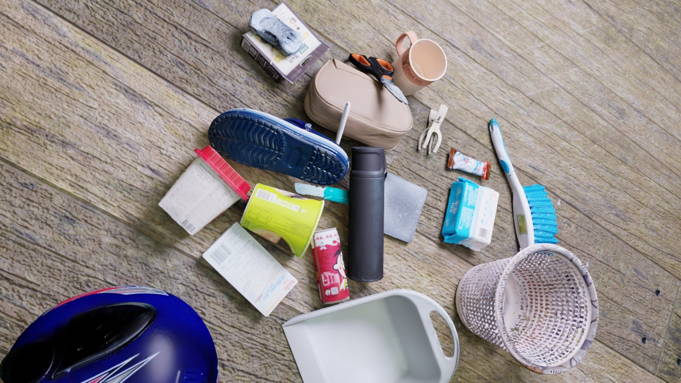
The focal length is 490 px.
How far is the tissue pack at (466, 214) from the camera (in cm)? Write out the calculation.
Edge pixels: (477, 184), (464, 245)
Physical size ≈ 13.0 cm
Size in the image = √((477 - 464)² + (245 - 184)²) = 62 px
Distance from the camera = focal length × physical size / size in the image = 490 × 13.0 / 62 = 102.7 cm
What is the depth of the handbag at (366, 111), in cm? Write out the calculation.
Edge pixels: (311, 80), (410, 129)
Physical size ≈ 21.1 cm
Size in the image = √((410 - 311)² + (129 - 80)²) = 110 px
Distance from the camera = focal length × physical size / size in the image = 490 × 21.1 / 110 = 94.0 cm
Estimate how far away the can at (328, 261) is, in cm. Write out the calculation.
Edge pixels: (323, 229), (336, 303)
Physical size ≈ 13.9 cm
Size in the image = √((336 - 323)² + (303 - 229)²) = 75 px
Distance from the camera = focal length × physical size / size in the image = 490 × 13.9 / 75 = 90.8 cm
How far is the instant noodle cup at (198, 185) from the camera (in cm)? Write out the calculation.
Edge pixels: (229, 165), (175, 221)
Physical size ≈ 13.2 cm
Size in the image = √((229 - 175)² + (221 - 165)²) = 78 px
Distance from the camera = focal length × physical size / size in the image = 490 × 13.2 / 78 = 82.9 cm
